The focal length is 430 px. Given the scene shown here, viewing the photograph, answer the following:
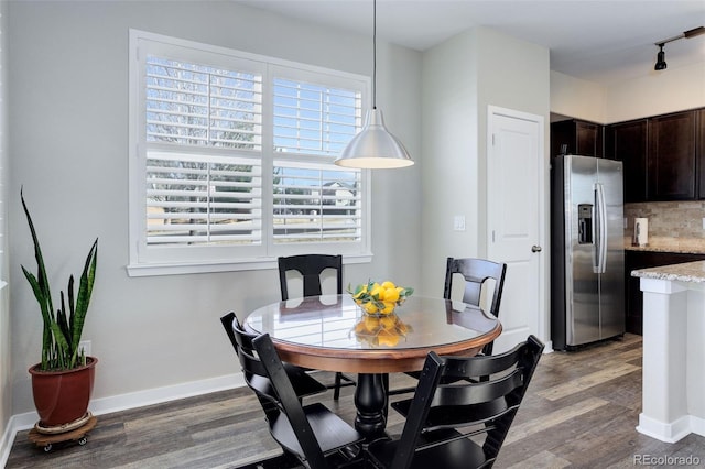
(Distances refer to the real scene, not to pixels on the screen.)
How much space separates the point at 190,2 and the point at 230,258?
5.85ft

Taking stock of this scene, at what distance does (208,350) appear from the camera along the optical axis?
3.09 meters

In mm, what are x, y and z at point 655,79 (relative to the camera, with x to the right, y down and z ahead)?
(3385, -1726, 4832)

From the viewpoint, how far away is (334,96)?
141 inches

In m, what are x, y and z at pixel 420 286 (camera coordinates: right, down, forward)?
(0.63, 0.49, 4.06)

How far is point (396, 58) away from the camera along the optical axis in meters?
3.90

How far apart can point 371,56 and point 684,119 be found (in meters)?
3.36

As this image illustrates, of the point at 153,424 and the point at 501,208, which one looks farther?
the point at 501,208

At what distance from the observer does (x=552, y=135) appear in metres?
4.93

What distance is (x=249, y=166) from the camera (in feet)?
10.6

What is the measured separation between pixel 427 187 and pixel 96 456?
311 centimetres

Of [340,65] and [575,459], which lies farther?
[340,65]

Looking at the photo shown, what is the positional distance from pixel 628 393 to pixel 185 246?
3.26 m

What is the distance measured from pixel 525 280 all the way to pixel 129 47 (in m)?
3.58

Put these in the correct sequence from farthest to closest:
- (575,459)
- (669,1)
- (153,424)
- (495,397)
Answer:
(669,1), (153,424), (575,459), (495,397)

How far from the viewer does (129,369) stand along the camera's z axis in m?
2.81

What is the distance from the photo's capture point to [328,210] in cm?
357

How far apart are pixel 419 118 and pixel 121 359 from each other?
10.2 feet

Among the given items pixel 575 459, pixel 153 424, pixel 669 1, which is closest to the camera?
pixel 575 459

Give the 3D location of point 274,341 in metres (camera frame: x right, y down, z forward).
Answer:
(-0.30, 0.42, 1.67)

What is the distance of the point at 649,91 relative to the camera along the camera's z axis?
192 inches

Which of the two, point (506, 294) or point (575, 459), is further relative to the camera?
point (506, 294)

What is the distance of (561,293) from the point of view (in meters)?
4.02
